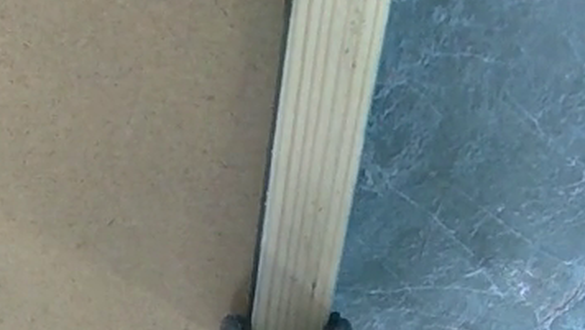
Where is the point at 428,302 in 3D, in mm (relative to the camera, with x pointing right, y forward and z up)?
(29, 151, -30)

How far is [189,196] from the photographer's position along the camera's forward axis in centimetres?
14.9

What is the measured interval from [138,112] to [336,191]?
0.043m

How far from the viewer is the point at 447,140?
13.8 centimetres

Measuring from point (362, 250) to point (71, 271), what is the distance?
0.213 feet

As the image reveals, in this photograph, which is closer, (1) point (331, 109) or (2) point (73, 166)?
(1) point (331, 109)

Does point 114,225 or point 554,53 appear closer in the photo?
point 554,53

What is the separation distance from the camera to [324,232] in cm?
13.5

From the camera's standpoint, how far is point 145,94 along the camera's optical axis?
141 millimetres

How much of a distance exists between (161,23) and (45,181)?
0.043 m

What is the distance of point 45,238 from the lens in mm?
155

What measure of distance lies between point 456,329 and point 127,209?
75mm

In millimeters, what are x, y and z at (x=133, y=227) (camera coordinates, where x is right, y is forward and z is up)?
(-34, 152, -14)

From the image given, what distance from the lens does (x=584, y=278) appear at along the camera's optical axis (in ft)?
0.468

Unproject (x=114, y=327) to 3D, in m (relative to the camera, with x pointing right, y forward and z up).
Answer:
(-0.041, 0.162, -0.038)

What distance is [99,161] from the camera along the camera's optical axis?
14.7 cm

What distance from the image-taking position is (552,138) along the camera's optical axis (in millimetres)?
134

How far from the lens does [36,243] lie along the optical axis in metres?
0.156

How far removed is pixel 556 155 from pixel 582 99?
0.011 meters

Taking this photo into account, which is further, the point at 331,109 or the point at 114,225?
the point at 114,225

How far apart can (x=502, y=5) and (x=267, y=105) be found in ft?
0.152
